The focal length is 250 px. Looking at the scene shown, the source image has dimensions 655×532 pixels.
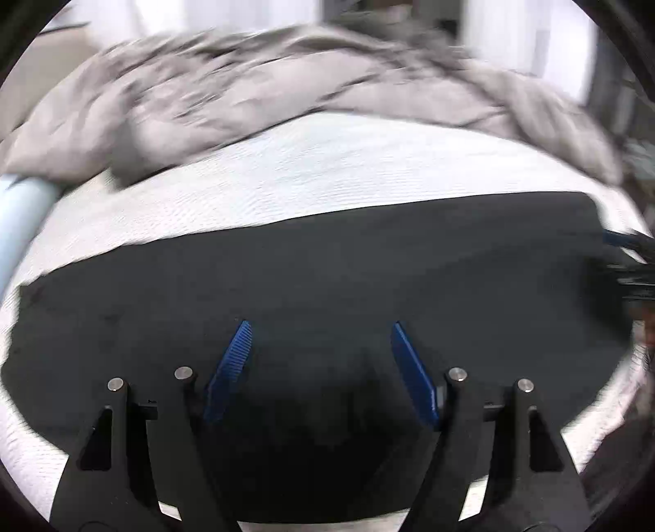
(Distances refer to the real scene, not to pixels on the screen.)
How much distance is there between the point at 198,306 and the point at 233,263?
0.168ft

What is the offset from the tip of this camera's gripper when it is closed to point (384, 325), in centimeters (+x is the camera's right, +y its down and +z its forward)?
(4.9, 1.2, 5.4)

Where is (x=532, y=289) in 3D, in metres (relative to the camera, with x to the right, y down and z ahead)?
(0.219, 0.026, 0.195)

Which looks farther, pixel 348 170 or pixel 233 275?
pixel 348 170

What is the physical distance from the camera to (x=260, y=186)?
34.1cm

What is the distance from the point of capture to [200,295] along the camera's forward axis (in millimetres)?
205

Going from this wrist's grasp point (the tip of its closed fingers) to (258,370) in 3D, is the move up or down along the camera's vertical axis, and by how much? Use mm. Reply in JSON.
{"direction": "down", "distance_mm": 39}

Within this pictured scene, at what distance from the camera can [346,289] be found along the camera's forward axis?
20.7 centimetres

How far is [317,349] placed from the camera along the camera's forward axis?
0.570 feet

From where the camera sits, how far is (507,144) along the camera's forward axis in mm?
484

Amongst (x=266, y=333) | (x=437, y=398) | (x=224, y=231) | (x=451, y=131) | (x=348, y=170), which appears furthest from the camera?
(x=451, y=131)

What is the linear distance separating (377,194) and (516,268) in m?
0.195

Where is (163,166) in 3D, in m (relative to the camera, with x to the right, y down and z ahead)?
(-0.270, -0.168, 0.364)

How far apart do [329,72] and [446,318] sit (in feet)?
1.777

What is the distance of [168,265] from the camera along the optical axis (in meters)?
0.226

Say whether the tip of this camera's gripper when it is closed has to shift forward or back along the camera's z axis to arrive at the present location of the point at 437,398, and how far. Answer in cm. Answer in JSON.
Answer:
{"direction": "back", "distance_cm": 6.1}

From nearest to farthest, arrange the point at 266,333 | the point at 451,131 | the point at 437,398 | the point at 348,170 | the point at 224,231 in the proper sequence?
the point at 437,398
the point at 266,333
the point at 224,231
the point at 348,170
the point at 451,131

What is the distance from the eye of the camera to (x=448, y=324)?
0.181 meters

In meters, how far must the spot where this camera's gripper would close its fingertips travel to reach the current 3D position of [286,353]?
0.055

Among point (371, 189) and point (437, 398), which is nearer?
point (437, 398)

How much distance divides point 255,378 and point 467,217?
0.893 feet

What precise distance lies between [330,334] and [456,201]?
23.1cm

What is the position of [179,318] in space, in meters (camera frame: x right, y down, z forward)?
(-0.117, 0.046, 0.189)

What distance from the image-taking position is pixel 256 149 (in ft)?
1.364

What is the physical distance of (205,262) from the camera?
228 mm

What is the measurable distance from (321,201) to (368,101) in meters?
0.338

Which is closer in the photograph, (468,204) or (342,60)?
(468,204)
